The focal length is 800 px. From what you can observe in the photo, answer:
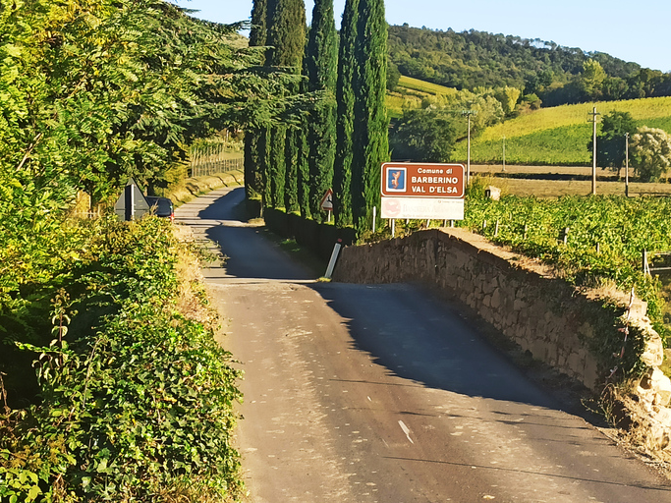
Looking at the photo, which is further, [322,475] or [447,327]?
[447,327]

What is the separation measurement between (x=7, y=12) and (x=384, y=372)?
267 inches

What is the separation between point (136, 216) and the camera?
17.0 m

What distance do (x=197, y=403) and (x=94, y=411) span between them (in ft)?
2.46

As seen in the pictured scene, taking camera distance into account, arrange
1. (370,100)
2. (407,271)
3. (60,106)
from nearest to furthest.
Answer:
1. (60,106)
2. (407,271)
3. (370,100)

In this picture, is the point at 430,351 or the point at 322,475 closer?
the point at 322,475

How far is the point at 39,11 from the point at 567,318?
828 centimetres

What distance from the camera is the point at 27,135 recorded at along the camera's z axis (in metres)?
10.6

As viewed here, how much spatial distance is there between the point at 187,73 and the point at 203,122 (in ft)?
4.74

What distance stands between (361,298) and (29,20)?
8157mm

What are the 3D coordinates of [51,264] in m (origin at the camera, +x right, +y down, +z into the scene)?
(-3.73, 0.17, 10.50)

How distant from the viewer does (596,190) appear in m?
77.8

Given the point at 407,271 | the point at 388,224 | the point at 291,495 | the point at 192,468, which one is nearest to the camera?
the point at 192,468

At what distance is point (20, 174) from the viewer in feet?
32.4

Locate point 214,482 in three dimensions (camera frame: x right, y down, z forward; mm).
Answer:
(-874, 1674, 5774)

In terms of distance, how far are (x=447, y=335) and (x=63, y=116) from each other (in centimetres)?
659

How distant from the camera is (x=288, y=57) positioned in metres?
45.9

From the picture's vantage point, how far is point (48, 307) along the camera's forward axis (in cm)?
996

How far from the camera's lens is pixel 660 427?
8.28 metres

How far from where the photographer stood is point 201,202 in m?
68.2

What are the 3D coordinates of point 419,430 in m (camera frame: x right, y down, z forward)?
(0.88, 1.90, 8.41)

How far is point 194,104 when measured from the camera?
17107 mm

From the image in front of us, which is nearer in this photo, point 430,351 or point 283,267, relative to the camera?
point 430,351
